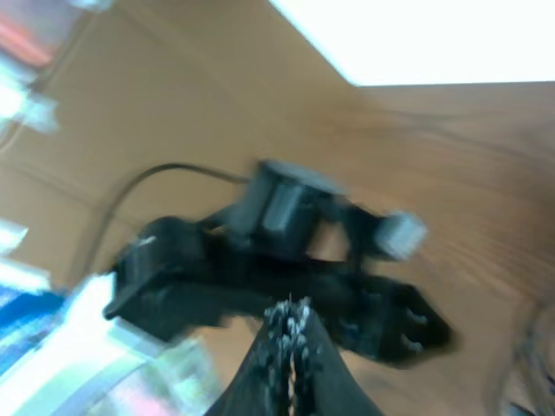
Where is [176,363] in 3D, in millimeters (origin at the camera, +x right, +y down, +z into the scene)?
(-274, 422, 1022)

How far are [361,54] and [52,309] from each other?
92.9 cm

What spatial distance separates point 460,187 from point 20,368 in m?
0.615

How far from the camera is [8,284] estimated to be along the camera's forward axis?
2.619 feet

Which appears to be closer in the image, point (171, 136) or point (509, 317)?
point (509, 317)

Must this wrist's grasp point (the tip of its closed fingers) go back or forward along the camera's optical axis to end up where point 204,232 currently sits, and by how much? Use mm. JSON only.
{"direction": "forward", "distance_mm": 193}

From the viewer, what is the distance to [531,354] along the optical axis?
17.08 inches

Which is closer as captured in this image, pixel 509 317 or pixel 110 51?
pixel 509 317

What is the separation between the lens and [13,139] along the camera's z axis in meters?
0.734

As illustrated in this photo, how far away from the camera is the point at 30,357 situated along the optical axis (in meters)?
0.256

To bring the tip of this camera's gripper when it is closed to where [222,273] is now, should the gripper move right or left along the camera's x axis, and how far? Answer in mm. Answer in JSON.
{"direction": "left", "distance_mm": 39}

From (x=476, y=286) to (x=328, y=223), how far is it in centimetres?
35.4

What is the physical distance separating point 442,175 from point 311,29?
19.47 inches

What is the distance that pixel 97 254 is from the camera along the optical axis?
2.817ft

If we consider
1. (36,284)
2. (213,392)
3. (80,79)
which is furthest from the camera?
(213,392)

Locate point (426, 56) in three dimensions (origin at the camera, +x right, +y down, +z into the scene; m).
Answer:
(0.292, -0.298, 0.725)

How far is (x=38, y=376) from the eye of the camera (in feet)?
0.788

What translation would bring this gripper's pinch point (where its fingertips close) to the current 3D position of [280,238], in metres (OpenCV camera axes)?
(0.001, -0.012, 0.175)

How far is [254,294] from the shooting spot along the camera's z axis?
0.881ft

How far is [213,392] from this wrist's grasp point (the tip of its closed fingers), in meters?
1.128

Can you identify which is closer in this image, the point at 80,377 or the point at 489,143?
the point at 80,377

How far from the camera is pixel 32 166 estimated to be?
0.760 metres

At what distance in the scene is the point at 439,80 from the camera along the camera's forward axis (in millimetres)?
769

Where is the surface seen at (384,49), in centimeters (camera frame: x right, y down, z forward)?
(22.9, -33.9, 79.2)

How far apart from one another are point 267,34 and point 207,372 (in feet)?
2.981

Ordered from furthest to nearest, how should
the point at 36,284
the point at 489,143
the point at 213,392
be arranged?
the point at 213,392
the point at 36,284
the point at 489,143

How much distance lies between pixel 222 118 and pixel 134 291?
2.342ft
